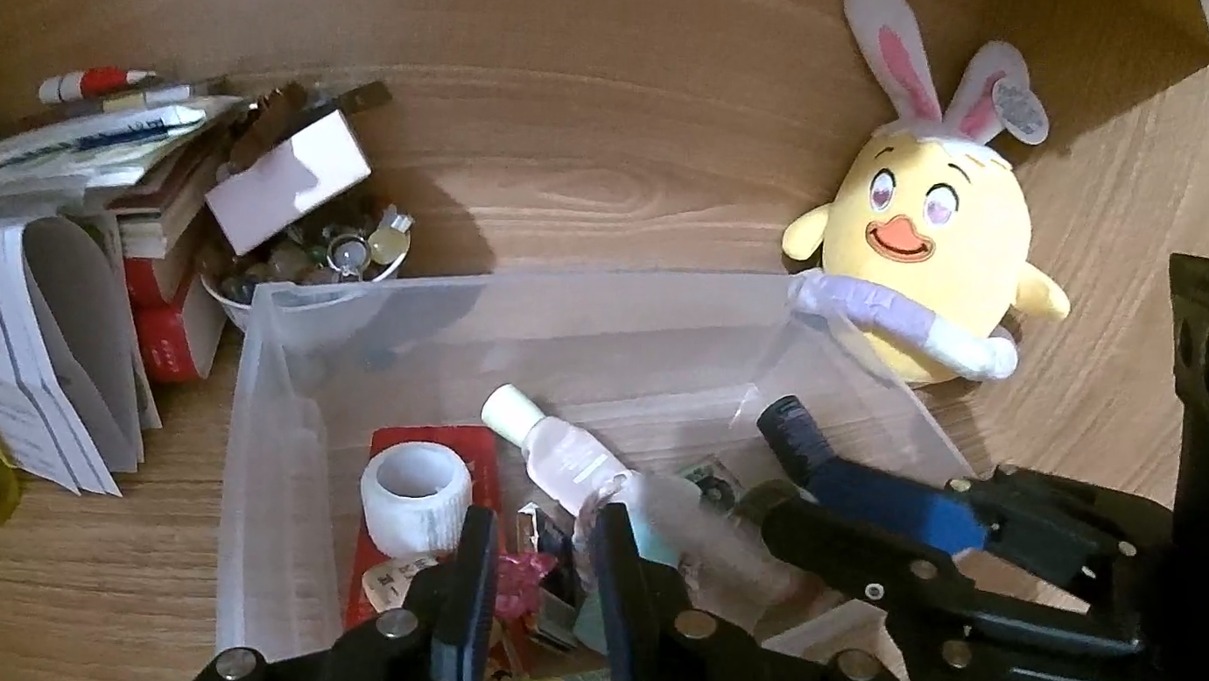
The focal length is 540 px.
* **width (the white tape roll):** 0.037 m.
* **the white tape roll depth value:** 0.181 m.
